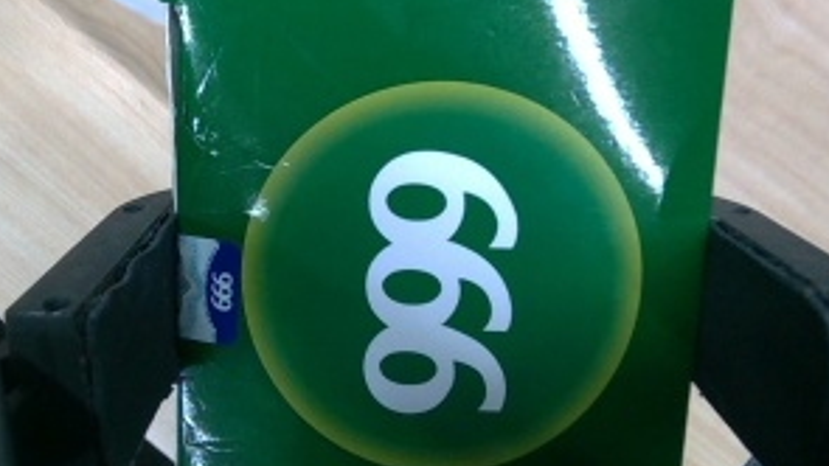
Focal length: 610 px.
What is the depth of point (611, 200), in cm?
8.2
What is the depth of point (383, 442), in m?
0.088
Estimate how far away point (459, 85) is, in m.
0.081
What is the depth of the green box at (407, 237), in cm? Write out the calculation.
Real size ≈ 7.2 cm
Endpoints: (185, 236), (704, 240)
Size in the image = √((704 - 185)² + (240 - 236)²) = 519 px
Distance = focal length · real size / size in the image = 610 · 7.2 / 519 = 8.5 cm
